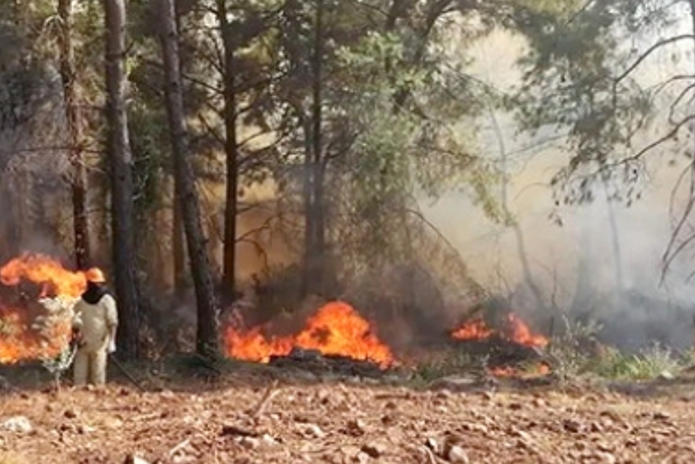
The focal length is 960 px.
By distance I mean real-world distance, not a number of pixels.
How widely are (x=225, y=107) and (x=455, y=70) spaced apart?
500cm

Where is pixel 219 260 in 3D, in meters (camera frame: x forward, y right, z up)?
(22.75, -3.03, -0.67)

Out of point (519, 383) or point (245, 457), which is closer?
point (245, 457)

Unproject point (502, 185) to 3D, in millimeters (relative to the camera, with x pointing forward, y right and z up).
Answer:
(19430, 3084, 942)

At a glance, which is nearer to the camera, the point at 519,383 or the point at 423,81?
the point at 519,383

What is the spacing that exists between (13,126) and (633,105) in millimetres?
12177

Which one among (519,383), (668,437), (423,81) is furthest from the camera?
(423,81)

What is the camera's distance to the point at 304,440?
5405 millimetres

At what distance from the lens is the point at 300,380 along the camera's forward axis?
9.94m

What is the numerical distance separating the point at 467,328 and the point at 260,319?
437cm

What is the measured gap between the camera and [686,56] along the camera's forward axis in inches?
658

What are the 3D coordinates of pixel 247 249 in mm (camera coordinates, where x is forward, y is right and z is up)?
(22715, -2372, -411)

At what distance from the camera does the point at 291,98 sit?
19.8 metres

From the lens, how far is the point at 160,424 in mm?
6038

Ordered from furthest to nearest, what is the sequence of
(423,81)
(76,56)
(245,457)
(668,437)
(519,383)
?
(423,81), (76,56), (519,383), (668,437), (245,457)

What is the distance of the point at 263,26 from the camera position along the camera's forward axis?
66.2 ft

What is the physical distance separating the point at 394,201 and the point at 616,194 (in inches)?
164

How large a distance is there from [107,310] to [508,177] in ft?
38.8

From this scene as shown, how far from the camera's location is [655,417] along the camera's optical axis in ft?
22.9

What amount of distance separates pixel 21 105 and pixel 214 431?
1584 cm

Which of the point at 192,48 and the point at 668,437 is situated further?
the point at 192,48

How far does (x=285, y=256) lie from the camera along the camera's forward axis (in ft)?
71.5

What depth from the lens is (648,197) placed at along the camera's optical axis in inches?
1028
